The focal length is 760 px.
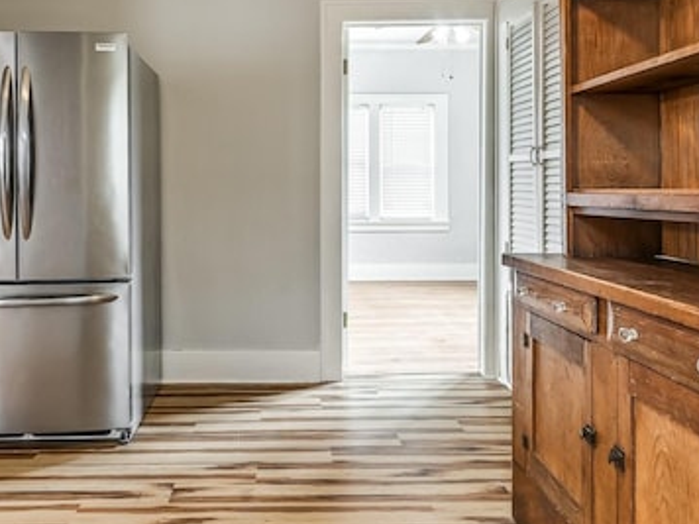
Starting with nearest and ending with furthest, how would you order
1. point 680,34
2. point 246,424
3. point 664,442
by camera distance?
point 664,442 → point 680,34 → point 246,424

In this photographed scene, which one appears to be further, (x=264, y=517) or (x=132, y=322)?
(x=132, y=322)

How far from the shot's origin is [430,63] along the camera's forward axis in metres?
8.39

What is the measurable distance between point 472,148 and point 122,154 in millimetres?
6045

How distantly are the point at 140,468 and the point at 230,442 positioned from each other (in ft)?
1.40

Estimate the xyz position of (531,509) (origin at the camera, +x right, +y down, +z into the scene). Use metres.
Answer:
(0.54, 0.74, 2.46)

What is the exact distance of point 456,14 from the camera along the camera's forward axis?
13.4ft

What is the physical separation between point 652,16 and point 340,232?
2.14 metres

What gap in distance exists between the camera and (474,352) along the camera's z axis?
5062 millimetres

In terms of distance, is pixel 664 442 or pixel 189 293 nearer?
pixel 664 442

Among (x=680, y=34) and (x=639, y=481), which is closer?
(x=639, y=481)

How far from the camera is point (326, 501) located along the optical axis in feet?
8.98

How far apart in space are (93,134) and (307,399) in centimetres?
172

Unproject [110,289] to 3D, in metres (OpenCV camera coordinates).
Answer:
(-1.01, 0.12, 3.16)

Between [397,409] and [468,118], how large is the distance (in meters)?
5.32

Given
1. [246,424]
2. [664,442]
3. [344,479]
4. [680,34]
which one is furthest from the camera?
[246,424]

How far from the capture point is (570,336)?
2.10m

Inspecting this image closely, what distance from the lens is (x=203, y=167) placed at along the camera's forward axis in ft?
13.3

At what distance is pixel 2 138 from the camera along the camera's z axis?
9.78 feet

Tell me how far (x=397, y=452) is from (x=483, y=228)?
148 cm

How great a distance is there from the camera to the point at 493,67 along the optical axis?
4121mm

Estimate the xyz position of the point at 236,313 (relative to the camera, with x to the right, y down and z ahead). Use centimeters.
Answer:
(-62, 27, 417)

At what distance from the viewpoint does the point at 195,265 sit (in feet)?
13.5
